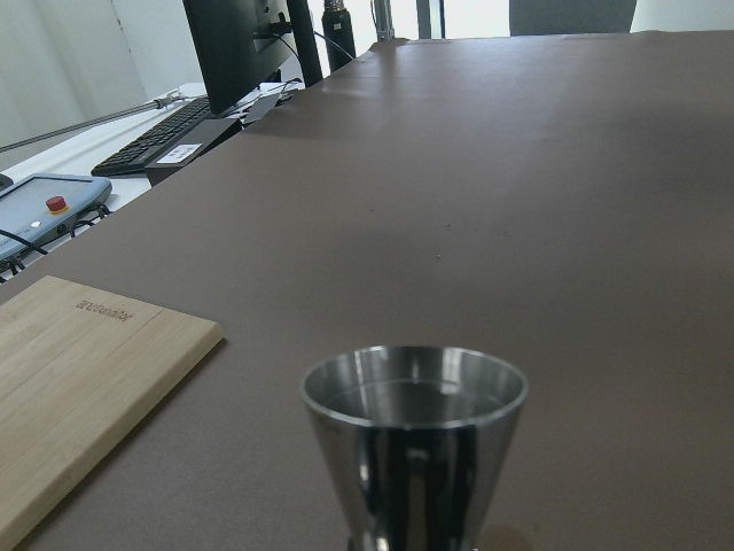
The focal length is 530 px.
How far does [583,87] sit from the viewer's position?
0.844 metres

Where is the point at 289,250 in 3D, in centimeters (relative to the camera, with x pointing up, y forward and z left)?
(2.9, 56.3, 8.2)

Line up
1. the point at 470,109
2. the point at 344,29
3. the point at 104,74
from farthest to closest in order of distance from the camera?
the point at 104,74 → the point at 344,29 → the point at 470,109

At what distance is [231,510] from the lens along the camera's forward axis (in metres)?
0.324

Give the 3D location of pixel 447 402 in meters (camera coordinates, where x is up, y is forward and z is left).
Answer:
(-0.037, 0.158, -0.024)

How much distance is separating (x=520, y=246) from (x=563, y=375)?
0.169m

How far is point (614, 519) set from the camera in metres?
0.288

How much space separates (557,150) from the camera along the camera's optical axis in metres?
0.667

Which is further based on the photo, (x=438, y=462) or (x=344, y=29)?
(x=344, y=29)

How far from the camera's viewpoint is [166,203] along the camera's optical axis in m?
0.698

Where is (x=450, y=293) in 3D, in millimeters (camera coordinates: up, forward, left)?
(-13, 467, -72)

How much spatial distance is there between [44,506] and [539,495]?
12.01 inches

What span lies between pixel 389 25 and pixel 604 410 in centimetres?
115.0

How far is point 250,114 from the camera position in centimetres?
113.3

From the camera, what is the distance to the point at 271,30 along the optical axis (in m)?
1.066

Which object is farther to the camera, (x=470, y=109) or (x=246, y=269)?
(x=470, y=109)

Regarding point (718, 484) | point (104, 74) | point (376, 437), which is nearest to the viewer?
point (376, 437)

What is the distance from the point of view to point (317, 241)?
1.864ft

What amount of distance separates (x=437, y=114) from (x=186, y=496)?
2.203ft

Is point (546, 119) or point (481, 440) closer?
point (481, 440)

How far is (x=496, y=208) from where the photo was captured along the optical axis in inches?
22.62

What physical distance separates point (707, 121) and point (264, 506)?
700 mm

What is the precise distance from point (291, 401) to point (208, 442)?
63mm
